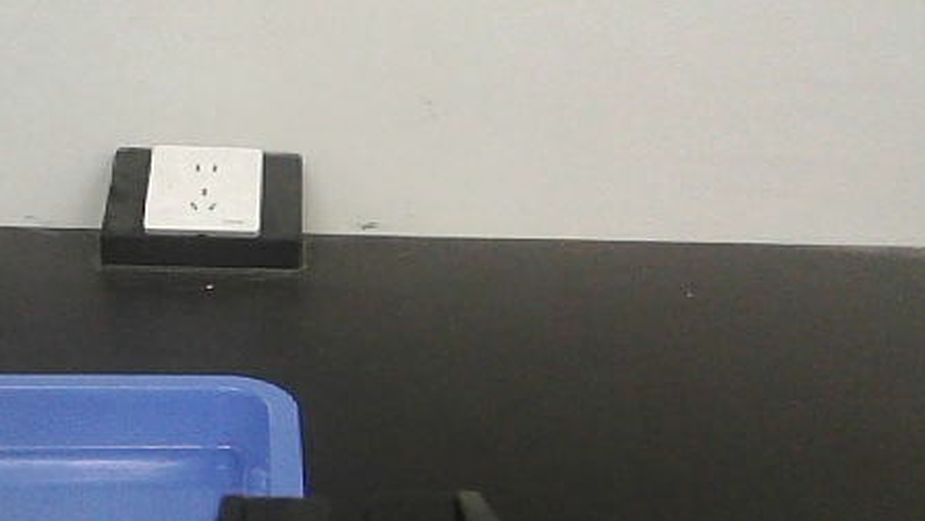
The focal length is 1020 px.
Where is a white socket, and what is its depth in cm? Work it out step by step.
Position in the image: (206, 192)
Edge pixels: (146, 189), (263, 192)
Apparent span = sqrt((263 - 146)^2 + (192 - 189)^2) = 117 px
True span ≈ 8.8 cm
Distance from the camera = focal length * true span / apparent span = 1020 * 8.8 / 117 = 76.7 cm
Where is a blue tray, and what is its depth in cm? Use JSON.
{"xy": [15, 395], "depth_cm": 49.9}
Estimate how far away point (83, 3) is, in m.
0.783
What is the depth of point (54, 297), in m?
0.697
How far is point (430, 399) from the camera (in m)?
0.580
